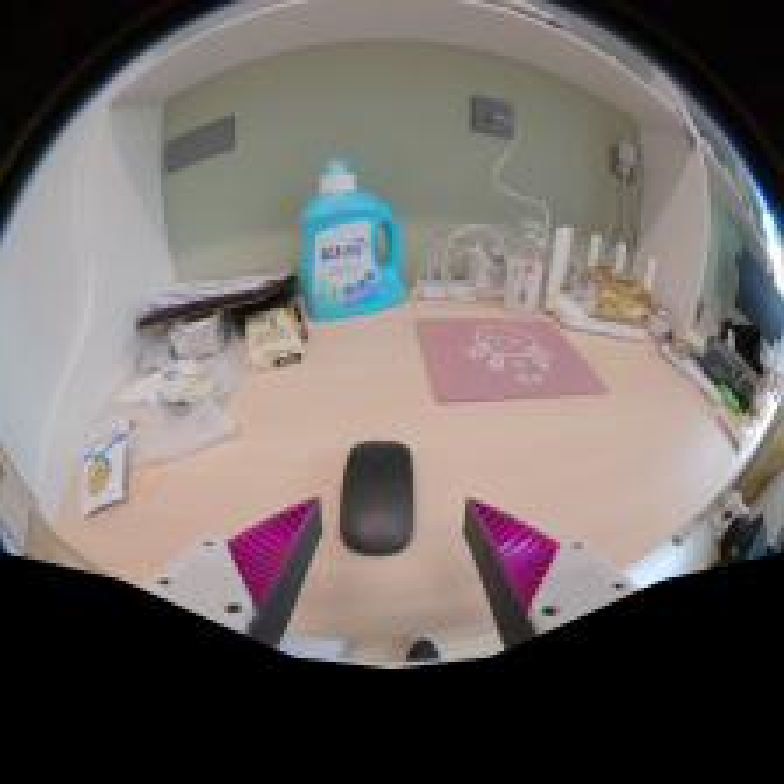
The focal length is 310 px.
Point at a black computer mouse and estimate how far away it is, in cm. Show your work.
Pixel: (376, 495)
Edge pixels: (341, 498), (411, 498)
Apparent span = 411 - 341 = 70 px
Real span ≈ 5.4 cm
Distance = focal length · real span / apparent span = 310 · 5.4 / 70 = 23.9 cm
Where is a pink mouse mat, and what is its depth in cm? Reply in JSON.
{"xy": [512, 358], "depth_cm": 41.4}
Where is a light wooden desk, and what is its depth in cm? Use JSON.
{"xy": [526, 456], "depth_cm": 28.1}
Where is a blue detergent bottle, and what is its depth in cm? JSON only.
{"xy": [344, 246], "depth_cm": 44.1}
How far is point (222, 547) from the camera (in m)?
0.091
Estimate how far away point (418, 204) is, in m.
0.518
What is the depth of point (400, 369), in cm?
39.7
